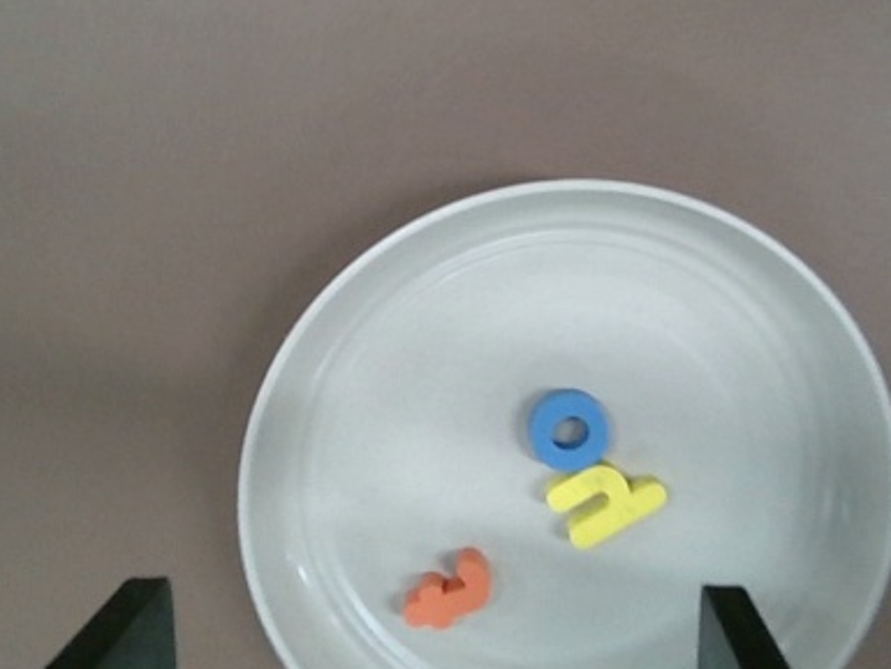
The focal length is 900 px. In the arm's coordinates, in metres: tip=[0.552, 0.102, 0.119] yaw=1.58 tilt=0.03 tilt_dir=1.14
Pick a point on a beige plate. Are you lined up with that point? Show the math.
Beige plate: pixel (475, 473)
Going straight down, the gripper lands at: (454, 422)
Offset right in the image ≈ 0.006 m
Offset up in the image ≈ -0.017 m
Image right, in the arm's axes = (cos(yaw), sin(yaw)) = (cos(1.58), sin(1.58)) = (-0.009, 1.000)
Image up, in the arm's axes = (-sin(yaw), cos(yaw)) = (-1.000, -0.009)
Move = offset right × image right + offset up × image up = 0.006 × (-0.009, 1.000) + (-0.017) × (-1.000, -0.009) = (0.017, 0.006) m
Goal = tip + move = (0.552, 0.102) + (0.017, 0.006) = (0.569, 0.108) m
Distance to move = √(0.017² + 0.006²) = 0.018 m
Lined up (within 0.02 m)? 0.018 < 0.02, so yes
